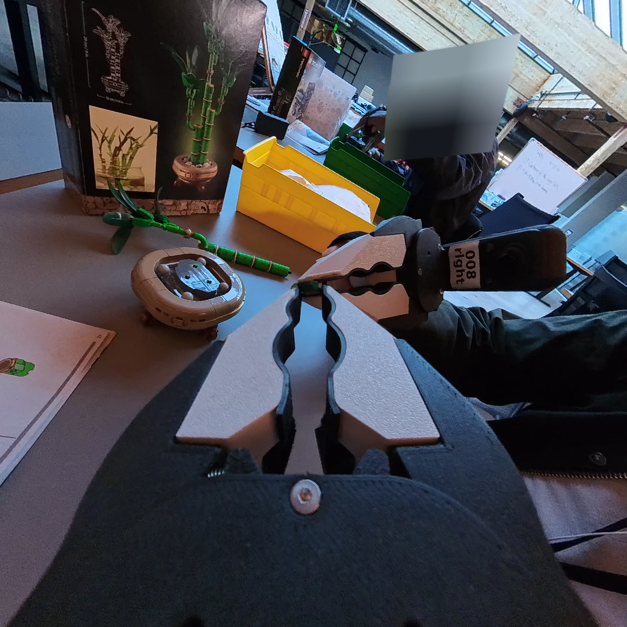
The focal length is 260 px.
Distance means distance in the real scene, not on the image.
Pixel 194,129 and pixel 21,278 sit about 0.252 m from each other.
Pixel 31,157 and pixel 311,345 sit about 0.443 m from each other.
Pixel 535,277 and pixel 506,369 sit about 0.244 m from each other.
Pixel 535,277 has a depth from the camera of 0.182 m.
Looking at pixel 31,368 and pixel 21,278, the camera sits closer to pixel 31,368.
The z-distance from the camera to pixel 506,369 is 0.369 m.
The estimated depth of pixel 31,157 from the camera is 0.346 m.
The z-distance from the camera to pixel 311,345 is 0.346 m.
